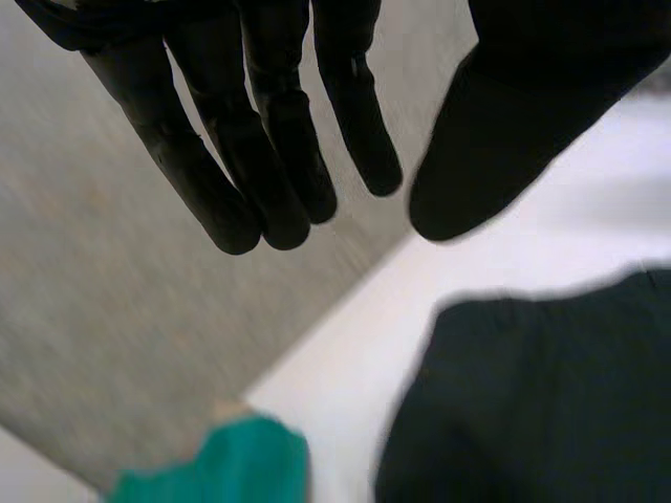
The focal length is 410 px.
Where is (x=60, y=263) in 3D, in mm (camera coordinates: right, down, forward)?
(-403, 13, 595)

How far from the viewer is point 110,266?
62.2cm

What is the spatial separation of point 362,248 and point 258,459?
0.439 m

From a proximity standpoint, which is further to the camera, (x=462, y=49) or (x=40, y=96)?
(x=462, y=49)

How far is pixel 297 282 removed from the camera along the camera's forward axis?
74.5 cm

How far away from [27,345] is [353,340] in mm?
484

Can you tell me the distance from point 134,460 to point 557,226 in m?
0.774

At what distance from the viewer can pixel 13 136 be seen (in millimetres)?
544

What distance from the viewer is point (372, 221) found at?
785mm

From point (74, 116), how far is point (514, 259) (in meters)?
0.654

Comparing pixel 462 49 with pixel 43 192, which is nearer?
pixel 43 192

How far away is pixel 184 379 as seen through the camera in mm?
695

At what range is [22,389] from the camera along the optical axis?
608 mm

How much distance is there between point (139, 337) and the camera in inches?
25.88

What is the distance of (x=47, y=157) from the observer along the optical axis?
1.847 ft

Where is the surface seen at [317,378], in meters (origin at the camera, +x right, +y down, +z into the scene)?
(-0.029, 0.187, 0.621)

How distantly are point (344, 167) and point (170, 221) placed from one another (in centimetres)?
31.3

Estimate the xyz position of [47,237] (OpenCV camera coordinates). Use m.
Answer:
(-0.413, -0.025, 0.583)

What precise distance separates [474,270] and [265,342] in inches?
14.92

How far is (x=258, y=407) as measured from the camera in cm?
64.6
